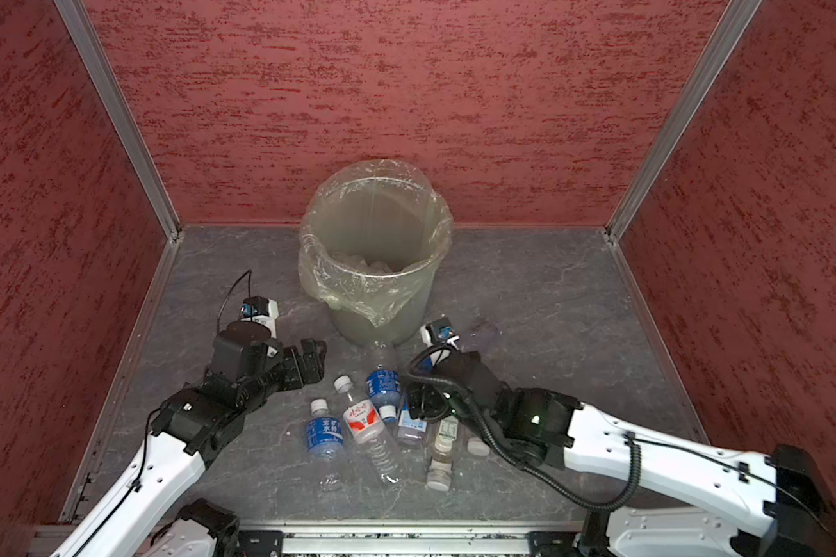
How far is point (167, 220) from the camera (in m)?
1.236
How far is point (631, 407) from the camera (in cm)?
93.2
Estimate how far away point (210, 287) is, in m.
1.121
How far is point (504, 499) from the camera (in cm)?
82.4
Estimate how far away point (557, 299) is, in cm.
110.0
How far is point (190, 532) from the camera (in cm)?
63.1
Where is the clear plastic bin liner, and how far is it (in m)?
(371, 229), 1.024 m
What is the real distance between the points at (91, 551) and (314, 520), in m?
0.441
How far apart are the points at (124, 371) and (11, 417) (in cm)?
30.6
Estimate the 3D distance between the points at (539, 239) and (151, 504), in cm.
104.9
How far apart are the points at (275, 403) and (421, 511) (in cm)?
34.2
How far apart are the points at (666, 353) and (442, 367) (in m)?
0.757
